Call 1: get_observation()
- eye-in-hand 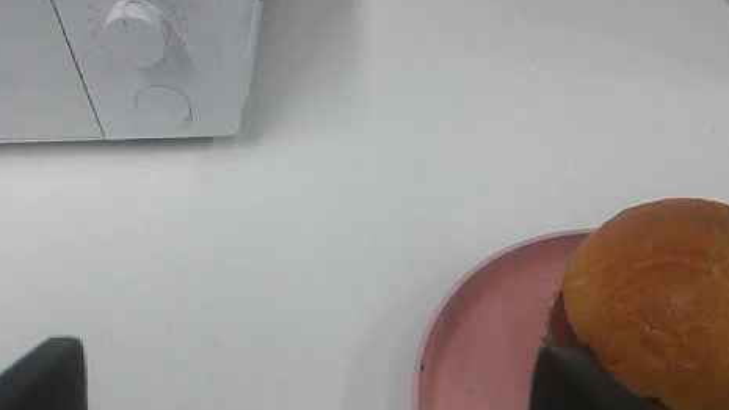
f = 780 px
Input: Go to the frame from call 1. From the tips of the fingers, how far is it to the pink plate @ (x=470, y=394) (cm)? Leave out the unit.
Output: 28.9
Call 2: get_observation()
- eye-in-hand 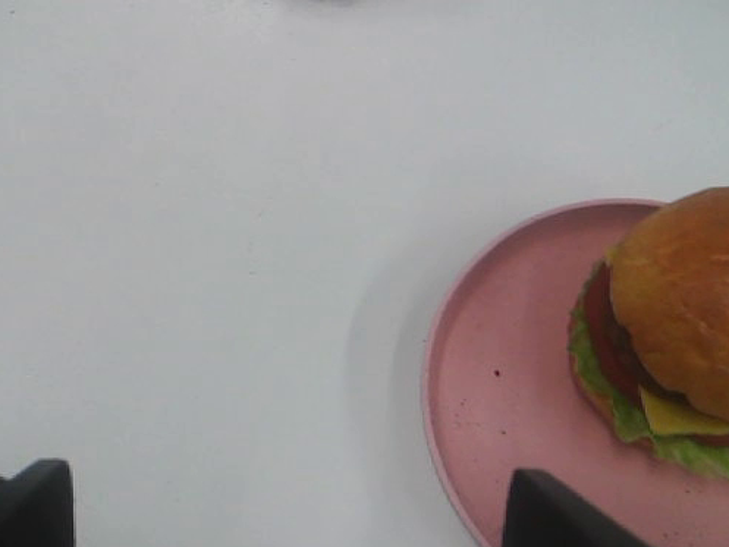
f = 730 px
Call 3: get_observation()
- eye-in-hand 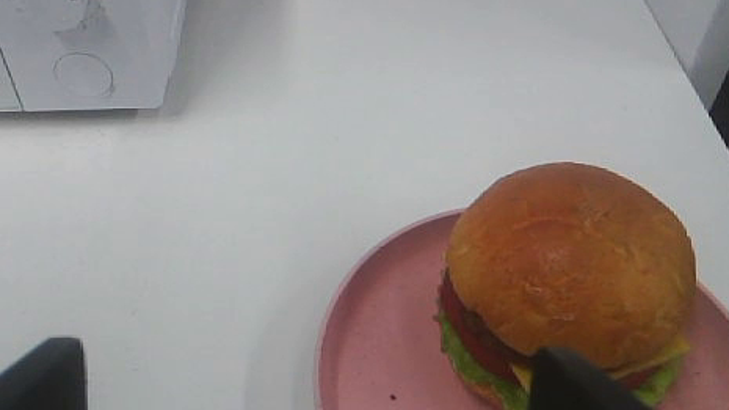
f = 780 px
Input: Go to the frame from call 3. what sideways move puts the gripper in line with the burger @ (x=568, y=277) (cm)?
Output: right 10.8
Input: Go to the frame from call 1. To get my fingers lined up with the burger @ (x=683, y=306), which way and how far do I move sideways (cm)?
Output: right 14.0
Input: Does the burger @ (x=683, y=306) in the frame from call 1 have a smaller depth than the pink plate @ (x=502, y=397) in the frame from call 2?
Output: yes
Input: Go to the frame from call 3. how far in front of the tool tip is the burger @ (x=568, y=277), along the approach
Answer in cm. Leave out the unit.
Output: 18.5
